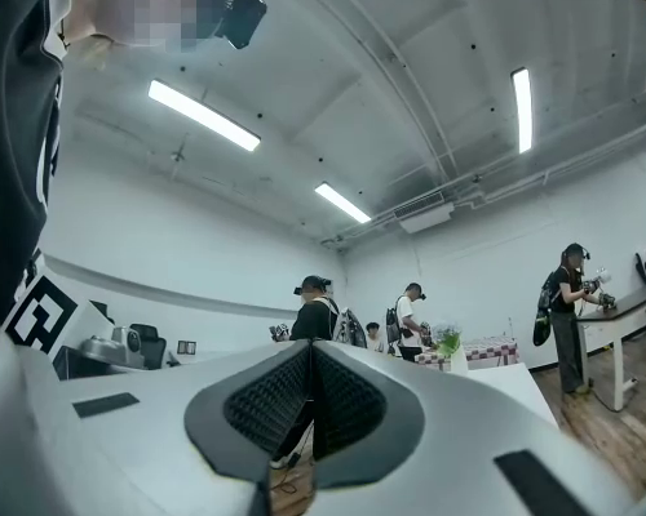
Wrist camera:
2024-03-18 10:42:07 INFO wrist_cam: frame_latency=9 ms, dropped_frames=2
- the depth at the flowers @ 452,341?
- I'd say 0.69 m.
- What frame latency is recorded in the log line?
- The recorded frame latency is 9 ms.
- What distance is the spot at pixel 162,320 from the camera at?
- About 1.99 m.
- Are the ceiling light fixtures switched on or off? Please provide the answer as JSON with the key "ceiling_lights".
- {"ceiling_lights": "on"}
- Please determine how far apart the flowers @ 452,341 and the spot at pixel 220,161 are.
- Looks like 3.27 m.
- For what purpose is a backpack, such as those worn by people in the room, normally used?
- It is normally used for carrying personal belongings or equipment on one's back.
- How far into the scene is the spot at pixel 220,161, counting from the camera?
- The depth is 2.49 m.
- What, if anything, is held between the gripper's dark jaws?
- Nothing
